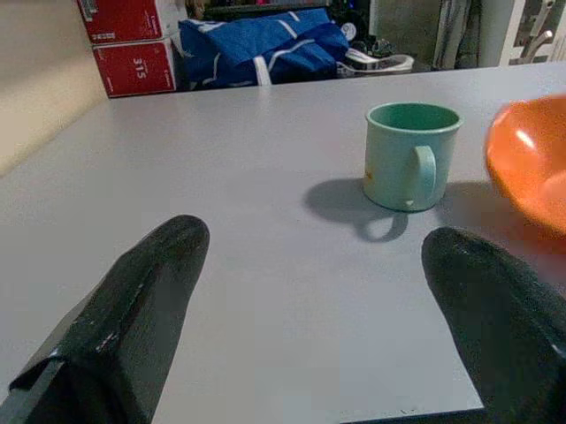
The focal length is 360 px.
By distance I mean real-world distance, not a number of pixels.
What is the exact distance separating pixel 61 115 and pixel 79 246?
411mm

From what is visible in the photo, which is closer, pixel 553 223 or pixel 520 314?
pixel 520 314

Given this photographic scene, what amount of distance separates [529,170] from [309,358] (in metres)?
0.280

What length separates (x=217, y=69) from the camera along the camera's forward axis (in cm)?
78.0

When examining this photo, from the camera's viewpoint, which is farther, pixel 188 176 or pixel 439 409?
pixel 188 176

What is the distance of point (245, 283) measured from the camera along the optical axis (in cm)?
26.4

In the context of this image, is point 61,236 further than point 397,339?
Yes

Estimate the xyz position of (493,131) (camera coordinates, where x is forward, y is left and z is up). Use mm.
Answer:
(327, -187, 73)

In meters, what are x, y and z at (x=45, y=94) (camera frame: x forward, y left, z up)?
(0.578, 0.391, 0.191)

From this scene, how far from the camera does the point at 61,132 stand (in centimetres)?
59.5

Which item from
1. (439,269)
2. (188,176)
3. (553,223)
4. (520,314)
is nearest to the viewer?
(520,314)

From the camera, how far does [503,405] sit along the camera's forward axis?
70 mm

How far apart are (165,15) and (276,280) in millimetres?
739

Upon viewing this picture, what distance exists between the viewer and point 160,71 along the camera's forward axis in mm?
782

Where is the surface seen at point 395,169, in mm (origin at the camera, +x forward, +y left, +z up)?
(308, -92, 36)

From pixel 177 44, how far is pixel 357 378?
2.727 ft

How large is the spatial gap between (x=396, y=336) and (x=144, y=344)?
0.606ft

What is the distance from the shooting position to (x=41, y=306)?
10.28 inches

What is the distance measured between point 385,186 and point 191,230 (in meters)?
0.260

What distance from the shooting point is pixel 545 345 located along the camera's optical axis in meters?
0.058

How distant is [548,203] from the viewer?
323 mm

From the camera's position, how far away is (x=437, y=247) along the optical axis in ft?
0.302

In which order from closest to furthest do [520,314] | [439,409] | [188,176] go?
[520,314] < [439,409] < [188,176]
